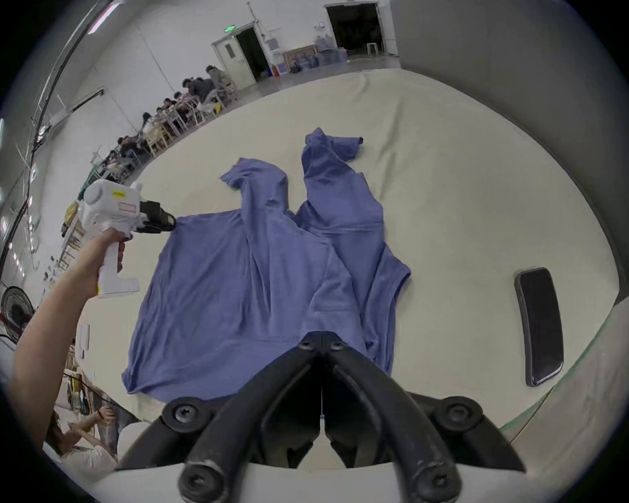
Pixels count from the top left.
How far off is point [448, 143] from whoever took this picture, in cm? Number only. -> 30.9
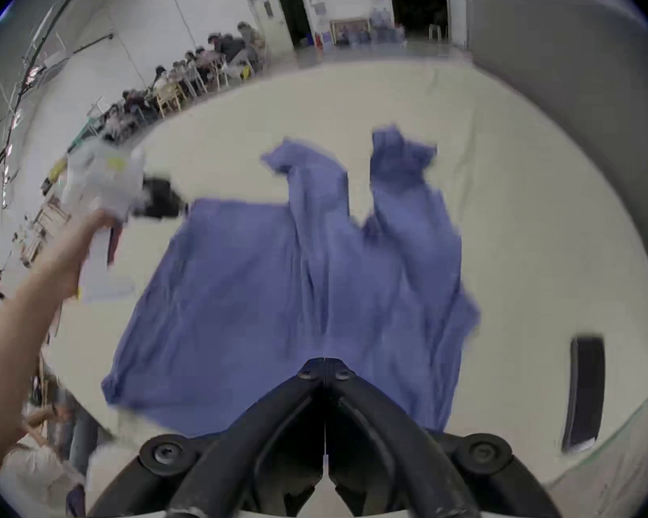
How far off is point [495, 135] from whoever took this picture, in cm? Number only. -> 37.9
